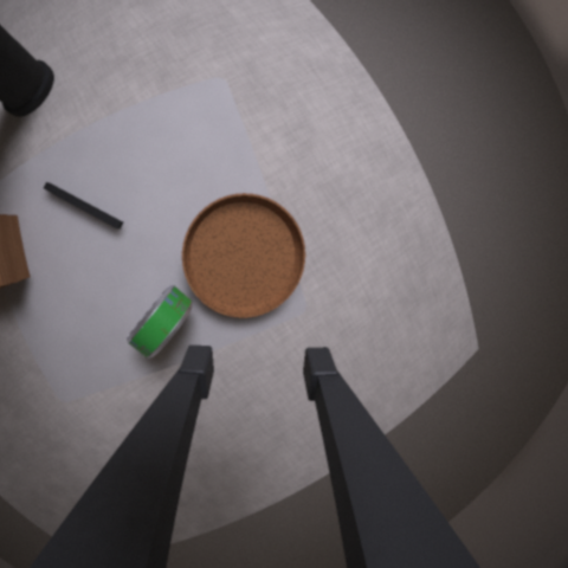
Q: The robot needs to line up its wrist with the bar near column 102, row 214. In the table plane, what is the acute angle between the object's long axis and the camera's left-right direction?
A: About 30 deg
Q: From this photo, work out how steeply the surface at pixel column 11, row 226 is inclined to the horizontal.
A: About 90 deg
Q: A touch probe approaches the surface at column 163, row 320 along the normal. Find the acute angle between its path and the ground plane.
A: About 65 deg
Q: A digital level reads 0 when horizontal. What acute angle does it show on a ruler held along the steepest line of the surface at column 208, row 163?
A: About 0 deg
